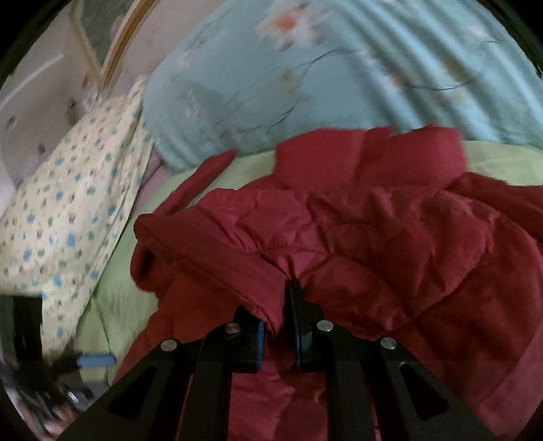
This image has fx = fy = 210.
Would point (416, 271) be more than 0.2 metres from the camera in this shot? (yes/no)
no
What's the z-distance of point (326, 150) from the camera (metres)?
Looks like 0.238 metres.
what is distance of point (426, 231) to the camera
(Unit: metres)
Somewhere near 0.127 metres.
